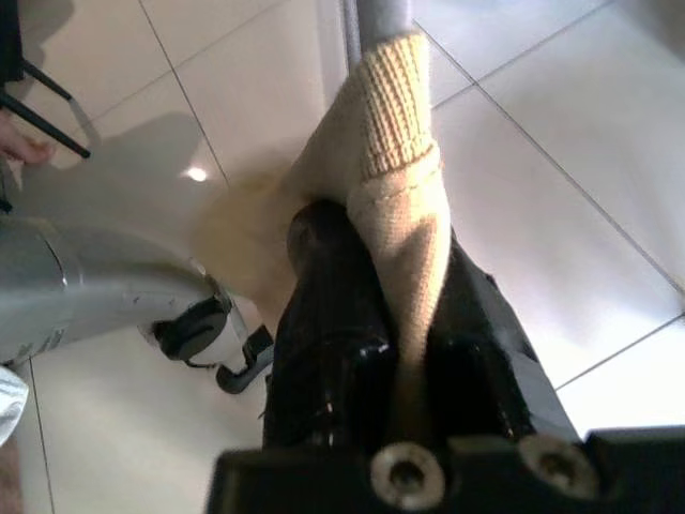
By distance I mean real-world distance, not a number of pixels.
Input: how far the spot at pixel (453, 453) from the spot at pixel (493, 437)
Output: Somewhere around 0.7 cm.
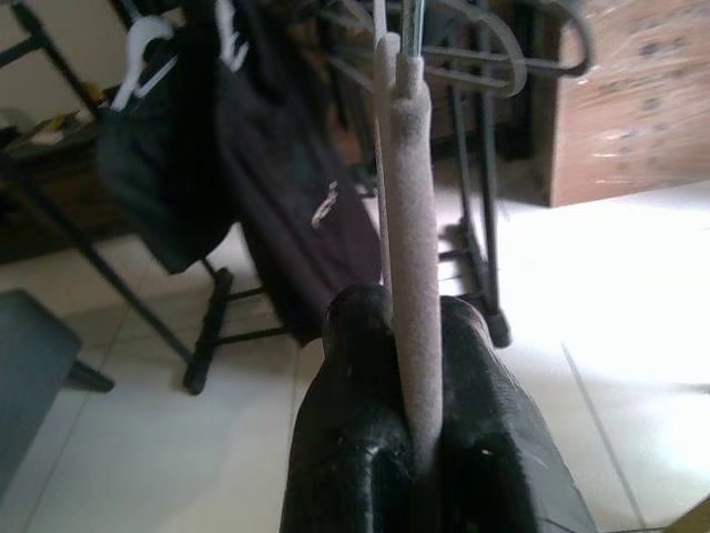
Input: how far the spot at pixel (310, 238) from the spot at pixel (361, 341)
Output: Somewhere around 53.0 cm.
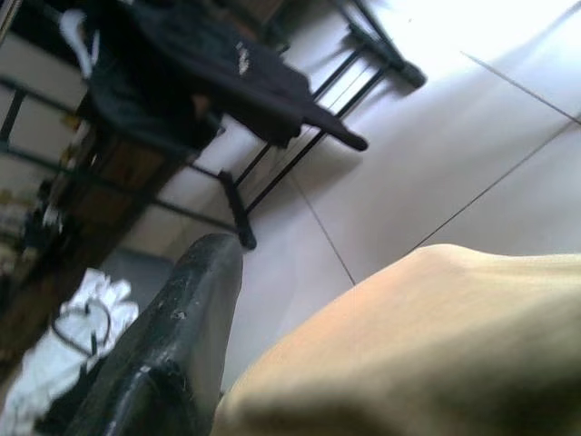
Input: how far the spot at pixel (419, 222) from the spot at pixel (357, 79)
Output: Somewhere around 51.2 cm.
